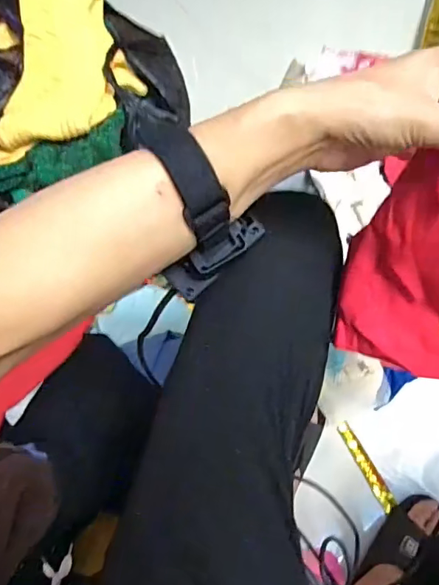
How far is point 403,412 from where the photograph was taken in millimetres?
715

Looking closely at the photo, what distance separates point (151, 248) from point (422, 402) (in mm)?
602

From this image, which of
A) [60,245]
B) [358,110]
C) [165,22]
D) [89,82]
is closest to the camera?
[60,245]

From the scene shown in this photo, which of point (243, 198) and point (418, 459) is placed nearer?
point (243, 198)

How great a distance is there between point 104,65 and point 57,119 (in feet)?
0.297

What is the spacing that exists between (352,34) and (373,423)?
1155 millimetres

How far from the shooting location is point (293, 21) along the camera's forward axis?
1341mm

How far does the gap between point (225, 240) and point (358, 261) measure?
11.7 cm

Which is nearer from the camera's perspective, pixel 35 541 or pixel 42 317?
pixel 42 317

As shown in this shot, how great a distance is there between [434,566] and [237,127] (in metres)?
0.449

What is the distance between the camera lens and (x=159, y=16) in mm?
1166

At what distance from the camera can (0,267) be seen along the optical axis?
0.235 metres

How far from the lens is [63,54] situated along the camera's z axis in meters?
0.671

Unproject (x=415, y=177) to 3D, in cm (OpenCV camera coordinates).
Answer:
(12.7, -7.3, 32.0)

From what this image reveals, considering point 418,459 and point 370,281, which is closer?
point 370,281

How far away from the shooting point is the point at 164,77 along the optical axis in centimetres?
72.8

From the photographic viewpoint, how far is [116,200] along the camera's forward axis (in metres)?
0.250

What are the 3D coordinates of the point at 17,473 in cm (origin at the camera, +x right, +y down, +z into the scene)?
(-23.2, 21.0, 56.3)

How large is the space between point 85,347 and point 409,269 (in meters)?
0.472

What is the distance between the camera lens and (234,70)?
122.1cm

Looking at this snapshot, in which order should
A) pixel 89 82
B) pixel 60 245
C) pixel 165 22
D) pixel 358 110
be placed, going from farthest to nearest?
pixel 165 22 → pixel 89 82 → pixel 358 110 → pixel 60 245

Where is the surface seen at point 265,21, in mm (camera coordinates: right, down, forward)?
(120, -664, 1303)

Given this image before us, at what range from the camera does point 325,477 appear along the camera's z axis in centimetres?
67.2
